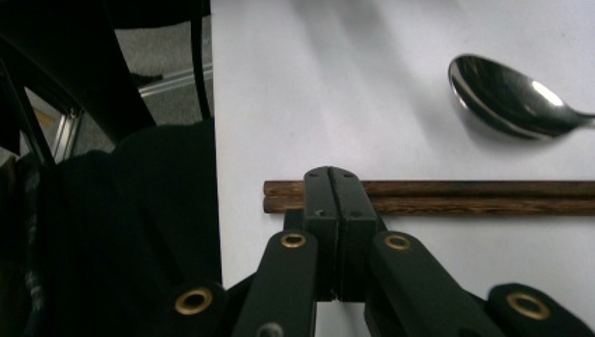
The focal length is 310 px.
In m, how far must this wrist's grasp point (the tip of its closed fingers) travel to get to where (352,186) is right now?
0.03

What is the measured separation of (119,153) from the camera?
0.766ft

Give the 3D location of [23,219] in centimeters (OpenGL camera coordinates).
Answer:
(-17.3, -3.2, -19.1)

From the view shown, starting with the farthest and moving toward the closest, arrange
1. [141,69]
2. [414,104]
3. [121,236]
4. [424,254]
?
1. [141,69]
2. [121,236]
3. [414,104]
4. [424,254]

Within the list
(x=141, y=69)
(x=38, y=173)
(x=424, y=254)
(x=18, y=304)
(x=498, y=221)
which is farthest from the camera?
(x=141, y=69)

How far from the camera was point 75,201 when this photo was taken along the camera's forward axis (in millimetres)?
219

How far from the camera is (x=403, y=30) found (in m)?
0.16

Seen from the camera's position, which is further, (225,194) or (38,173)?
(38,173)

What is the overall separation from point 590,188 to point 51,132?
4.710 ft

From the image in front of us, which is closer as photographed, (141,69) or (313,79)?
(313,79)

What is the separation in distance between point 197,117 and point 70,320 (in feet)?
3.05

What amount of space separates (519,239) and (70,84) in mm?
391

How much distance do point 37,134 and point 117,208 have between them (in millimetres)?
1085

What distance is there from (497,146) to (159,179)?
20.3 centimetres

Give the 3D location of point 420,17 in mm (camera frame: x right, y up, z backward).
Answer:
(65, 79, -159)

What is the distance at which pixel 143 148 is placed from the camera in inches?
9.06

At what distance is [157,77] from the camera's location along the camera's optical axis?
1.16 m

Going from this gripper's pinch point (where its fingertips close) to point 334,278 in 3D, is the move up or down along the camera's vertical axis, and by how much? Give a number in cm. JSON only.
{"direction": "down", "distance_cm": 2.0}

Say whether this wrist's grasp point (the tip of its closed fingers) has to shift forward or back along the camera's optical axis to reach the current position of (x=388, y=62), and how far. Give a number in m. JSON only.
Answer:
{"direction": "forward", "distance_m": 0.035}

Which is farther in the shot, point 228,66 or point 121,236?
point 121,236

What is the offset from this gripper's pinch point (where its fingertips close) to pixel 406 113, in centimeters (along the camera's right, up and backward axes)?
(3.8, 3.0, -1.8)

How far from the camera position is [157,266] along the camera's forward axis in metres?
0.19

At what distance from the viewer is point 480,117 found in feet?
0.39

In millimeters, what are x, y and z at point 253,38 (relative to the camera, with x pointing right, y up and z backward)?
(-25, 73, -172)

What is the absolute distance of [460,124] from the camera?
12.3cm

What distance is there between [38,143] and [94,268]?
109.3 centimetres

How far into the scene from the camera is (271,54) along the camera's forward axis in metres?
0.16
